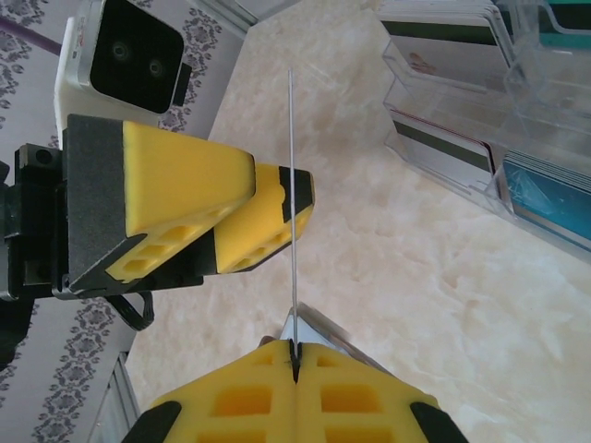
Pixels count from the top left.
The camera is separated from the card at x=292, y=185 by 6 inches.
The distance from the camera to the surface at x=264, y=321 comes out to 16 inches.
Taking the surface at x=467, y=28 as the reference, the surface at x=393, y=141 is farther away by 6 inches.
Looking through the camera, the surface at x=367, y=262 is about 12 inches away.
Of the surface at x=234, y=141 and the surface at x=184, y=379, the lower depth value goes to the surface at x=184, y=379.
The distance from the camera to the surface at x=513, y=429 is 8 inches.
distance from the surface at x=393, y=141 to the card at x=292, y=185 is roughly 8 inches
